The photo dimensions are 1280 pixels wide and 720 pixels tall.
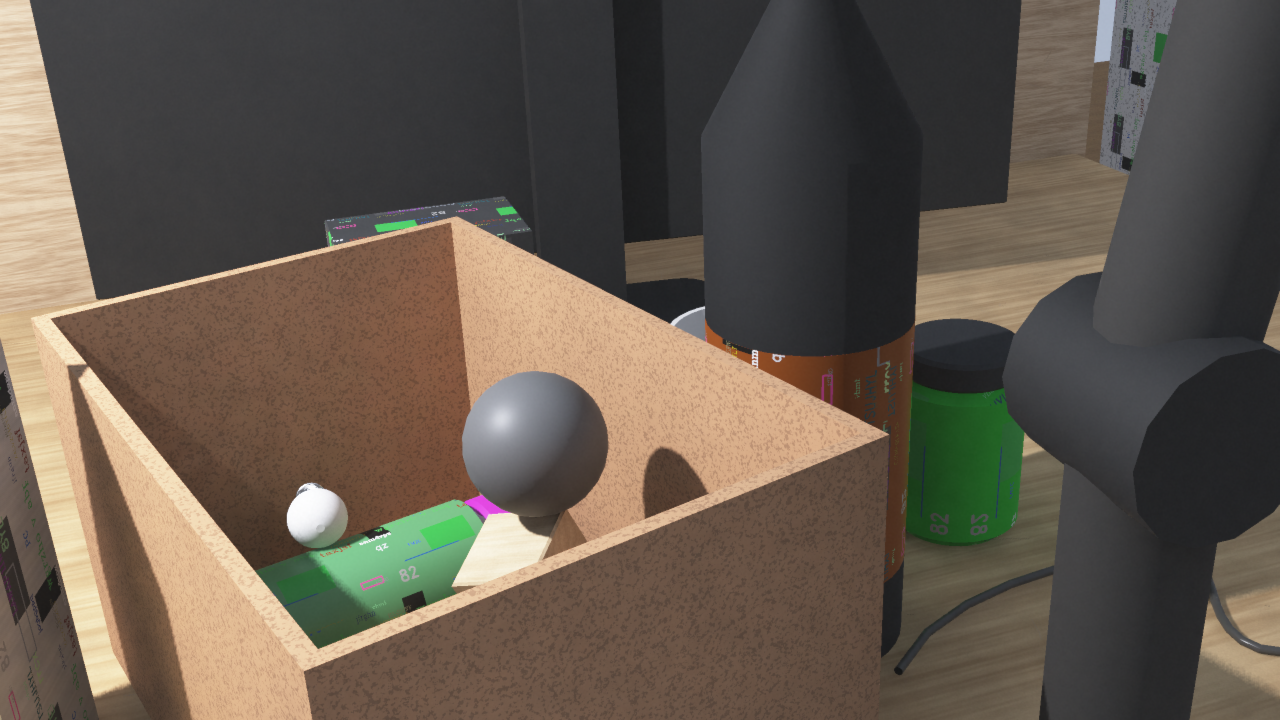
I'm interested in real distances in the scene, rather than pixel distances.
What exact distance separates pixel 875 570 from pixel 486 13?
1.649 feet

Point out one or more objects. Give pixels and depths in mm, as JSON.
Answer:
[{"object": "jar", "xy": [962, 435], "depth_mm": 651}]

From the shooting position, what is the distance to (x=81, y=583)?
0.69m

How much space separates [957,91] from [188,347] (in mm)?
550

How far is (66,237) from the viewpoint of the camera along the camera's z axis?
1033mm

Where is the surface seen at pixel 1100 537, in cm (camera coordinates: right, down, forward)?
(13.5, 5.2, 39.4)

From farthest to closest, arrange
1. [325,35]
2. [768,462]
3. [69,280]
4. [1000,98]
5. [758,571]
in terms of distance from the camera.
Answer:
[69,280] → [1000,98] → [325,35] → [768,462] → [758,571]

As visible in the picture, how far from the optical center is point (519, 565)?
0.50 metres

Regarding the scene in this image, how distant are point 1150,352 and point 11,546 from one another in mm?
400

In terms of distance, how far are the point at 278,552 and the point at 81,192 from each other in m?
0.31

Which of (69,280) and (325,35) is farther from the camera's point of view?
(69,280)

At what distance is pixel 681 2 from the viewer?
85.1cm

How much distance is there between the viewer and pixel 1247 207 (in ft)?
1.15

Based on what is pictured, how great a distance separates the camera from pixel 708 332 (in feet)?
1.84

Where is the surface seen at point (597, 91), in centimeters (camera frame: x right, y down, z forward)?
(-2.6, -16.7, 83.6)

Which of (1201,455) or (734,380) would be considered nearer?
(1201,455)

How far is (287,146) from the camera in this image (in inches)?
32.96

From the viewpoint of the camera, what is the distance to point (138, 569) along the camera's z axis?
0.50m
